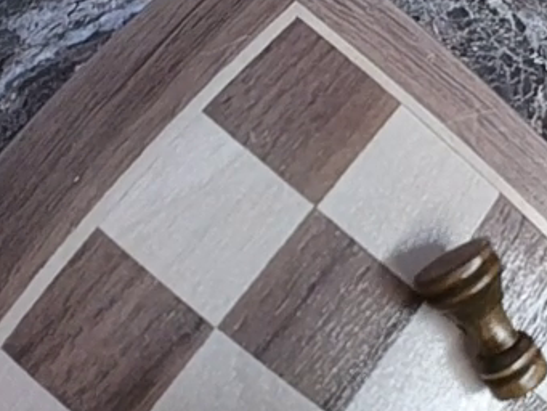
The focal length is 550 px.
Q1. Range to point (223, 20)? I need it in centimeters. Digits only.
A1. 11.4

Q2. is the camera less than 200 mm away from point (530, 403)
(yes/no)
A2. Yes.

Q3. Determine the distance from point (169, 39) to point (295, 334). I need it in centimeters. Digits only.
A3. 6.6

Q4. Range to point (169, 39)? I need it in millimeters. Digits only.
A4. 112

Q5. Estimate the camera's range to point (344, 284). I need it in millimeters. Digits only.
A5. 106

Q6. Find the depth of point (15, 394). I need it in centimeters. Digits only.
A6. 9.4

